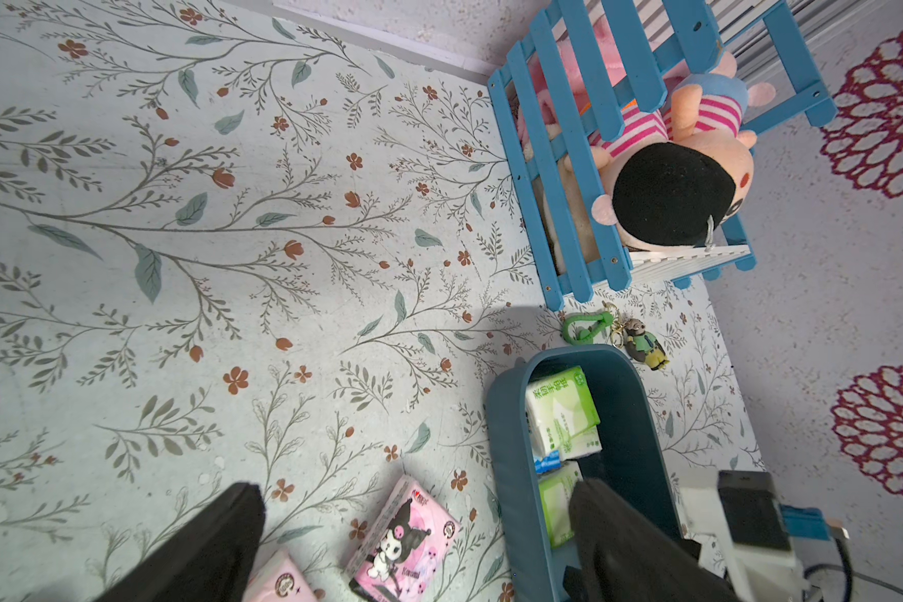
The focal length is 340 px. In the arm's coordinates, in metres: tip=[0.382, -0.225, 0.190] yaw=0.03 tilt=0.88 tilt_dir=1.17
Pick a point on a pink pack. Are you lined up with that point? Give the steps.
Pink pack: at (400, 554)
Spot straight below the gripper: (311, 452)
Offset right in the picture: about 0.060 m
Offset up in the picture: about -0.063 m
Picture right, in the arm's axes = (cos(yaw), sin(yaw)) = (cos(0.03), sin(0.03)) = (1.000, 0.030)
Picture up, in the arm's axes = (-sin(yaw), cos(yaw)) = (-0.030, 1.000)
Move = offset right * picture right + offset up * picture up = 0.060 * (1.000, 0.030) + (-0.063) * (-0.030, 1.000) = (0.062, -0.061) m
Goal = tip + move = (0.382, -0.225) + (0.062, -0.061) = (0.444, -0.286) m
Distance to move = sqrt(0.062^2 + (-0.061)^2) = 0.087 m
Lined up (within 0.02 m)? 0.087 >= 0.02, so no
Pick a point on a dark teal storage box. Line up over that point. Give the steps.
Dark teal storage box: at (629, 466)
Spot straight below the gripper: (311, 452)
Offset right in the picture: about 0.318 m
Offset up in the picture: about -0.023 m
Picture right, in the arm's axes = (cos(yaw), sin(yaw)) = (cos(0.03), sin(0.03)) = (1.000, 0.030)
Picture up, in the arm's axes = (-sin(yaw), cos(yaw)) = (-0.030, 1.000)
Move = offset right * picture right + offset up * picture up = 0.318 * (1.000, 0.030) + (-0.023) * (-0.030, 1.000) = (0.319, -0.013) m
Goal = tip + move = (0.382, -0.225) + (0.319, -0.013) = (0.701, -0.238) m
Distance to move = sqrt(0.319^2 + (-0.013)^2) = 0.319 m
Lined up before moving (within 0.02 m)? 0.319 >= 0.02, so no
